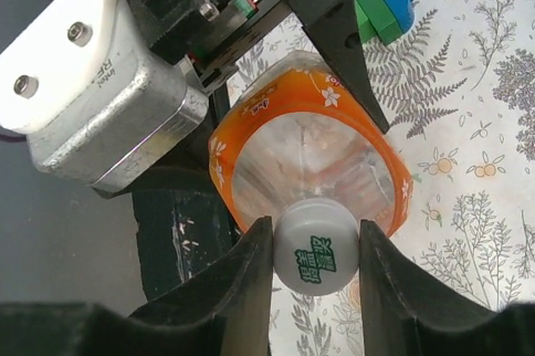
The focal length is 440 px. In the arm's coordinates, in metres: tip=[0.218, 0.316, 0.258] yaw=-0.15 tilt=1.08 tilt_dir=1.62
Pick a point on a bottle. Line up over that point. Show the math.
Bottle: at (299, 156)
Spot straight below the gripper: (418, 241)
Gap right in the image ~ -0.017 m
Gap up in the image ~ 0.031 m
Image right, in the arm's axes = (cos(yaw), sin(yaw)) = (cos(-0.15), sin(-0.15)) = (0.989, -0.149)
Image up, in the arm's axes = (-sin(yaw), cos(yaw)) = (0.149, 0.989)
Move = gap right * image right + gap up * image up = -0.017 * (0.989, -0.149) + 0.031 * (0.149, 0.989) = (-0.012, 0.033) m
Target = tip + move = (0.218, 0.316) + (-0.012, 0.033) = (0.206, 0.349) m
Length of the move = sqrt((-0.012)**2 + 0.033**2) = 0.035 m
Lined up before the move (within 0.02 m)? 0.035 >= 0.02, so no
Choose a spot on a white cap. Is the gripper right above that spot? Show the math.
White cap: at (316, 234)
Spot straight below the gripper: (418, 241)
Gap right in the image ~ 0.003 m
Gap up in the image ~ -0.003 m
Image right, in the arm's axes = (cos(yaw), sin(yaw)) = (cos(-0.15), sin(-0.15)) = (0.989, -0.149)
Image up, in the arm's axes = (-sin(yaw), cos(yaw)) = (0.149, 0.989)
Move = gap right * image right + gap up * image up = 0.003 * (0.989, -0.149) + (-0.003) * (0.149, 0.989) = (0.003, -0.003) m
Target = tip + move = (0.218, 0.316) + (0.003, -0.003) = (0.221, 0.313) m
Length of the move = sqrt(0.003**2 + (-0.003)**2) = 0.004 m
Lined up (within 0.02 m)? 0.004 < 0.02, so yes
